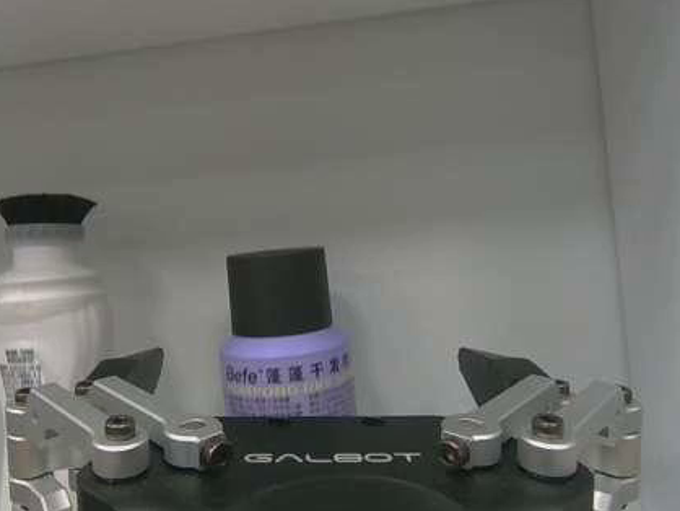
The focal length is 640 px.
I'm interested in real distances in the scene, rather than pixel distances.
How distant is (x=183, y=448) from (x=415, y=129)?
0.157m

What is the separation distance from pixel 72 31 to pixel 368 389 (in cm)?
17.2

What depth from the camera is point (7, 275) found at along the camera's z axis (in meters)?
0.202

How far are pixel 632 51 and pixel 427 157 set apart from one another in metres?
0.076

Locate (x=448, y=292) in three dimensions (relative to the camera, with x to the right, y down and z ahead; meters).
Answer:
(0.040, 0.014, 0.250)

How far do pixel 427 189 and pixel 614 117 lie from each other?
6.9 cm

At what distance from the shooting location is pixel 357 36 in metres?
0.243

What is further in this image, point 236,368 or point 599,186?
point 599,186

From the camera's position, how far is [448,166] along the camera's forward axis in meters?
0.246

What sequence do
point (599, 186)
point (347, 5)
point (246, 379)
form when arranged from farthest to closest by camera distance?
point (599, 186) > point (347, 5) > point (246, 379)

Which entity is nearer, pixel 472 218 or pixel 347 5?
pixel 347 5

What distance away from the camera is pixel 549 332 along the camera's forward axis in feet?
0.819

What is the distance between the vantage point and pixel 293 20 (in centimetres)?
23.4

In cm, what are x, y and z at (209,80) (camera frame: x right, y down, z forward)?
(-5.2, -6.9, 24.7)

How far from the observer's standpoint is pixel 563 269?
248 millimetres

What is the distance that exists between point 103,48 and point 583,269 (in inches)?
7.90

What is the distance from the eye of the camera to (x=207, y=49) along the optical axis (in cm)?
24.5

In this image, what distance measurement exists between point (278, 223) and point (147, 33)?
8.7 centimetres

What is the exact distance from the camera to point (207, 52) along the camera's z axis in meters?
0.245

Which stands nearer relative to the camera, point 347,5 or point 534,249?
point 347,5

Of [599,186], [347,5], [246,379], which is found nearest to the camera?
[246,379]

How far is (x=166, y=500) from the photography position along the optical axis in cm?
12.1

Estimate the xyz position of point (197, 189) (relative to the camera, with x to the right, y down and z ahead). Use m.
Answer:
(-0.057, -0.026, 0.250)
